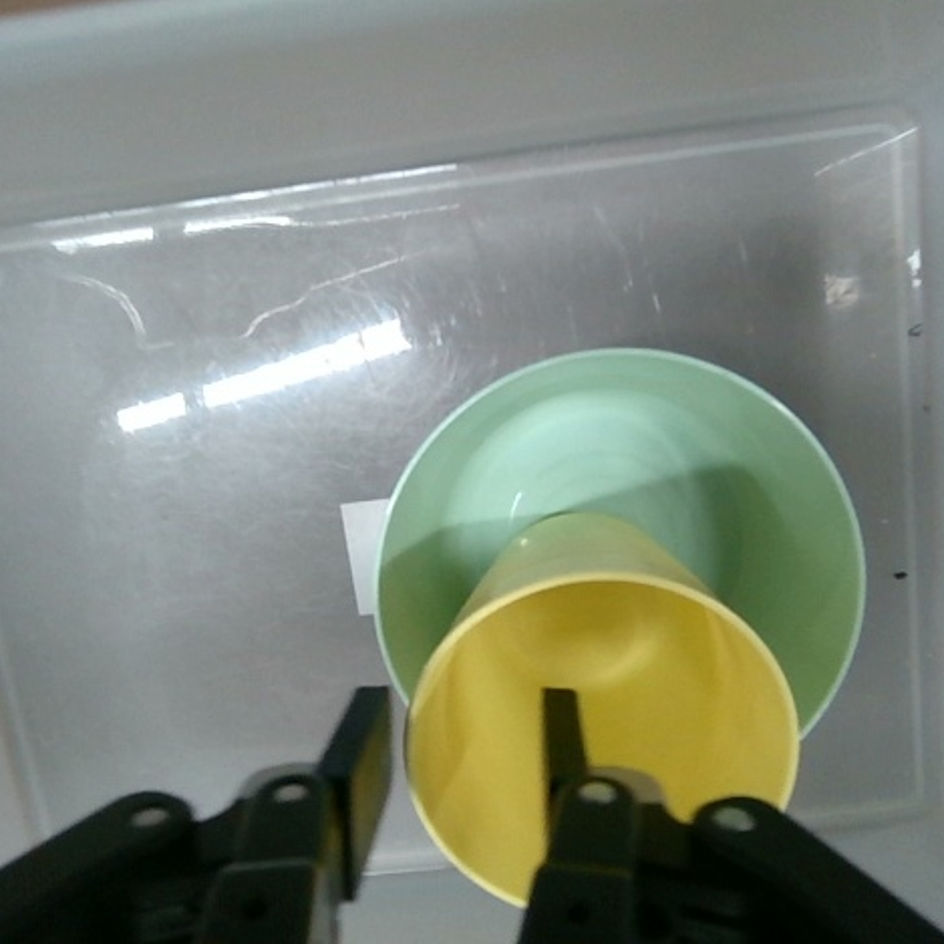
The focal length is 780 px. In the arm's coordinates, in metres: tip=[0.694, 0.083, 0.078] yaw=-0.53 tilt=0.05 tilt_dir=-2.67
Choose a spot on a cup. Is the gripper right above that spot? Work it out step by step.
Cup: pixel (582, 606)
Where the gripper would land: (466, 743)
Gap right in the image ≈ 0.029 m
Gap up in the image ≈ 0.011 m
Image right, in the arm's axes = (cos(yaw), sin(yaw)) = (cos(-0.53), sin(-0.53)) = (0.863, -0.506)
Image up, in the arm's axes = (-sin(yaw), cos(yaw)) = (0.506, 0.863)
Move = gap right × image right + gap up × image up = 0.029 × (0.863, -0.506) + 0.011 × (0.506, 0.863) = (0.031, -0.005) m
Target = tip + move = (0.694, 0.083) + (0.031, -0.005) = (0.725, 0.078) m
Length of the move = √(0.031² + (-0.005)²) = 0.031 m
Lined up (within 0.02 m)? 0.031 ≥ 0.02, so no
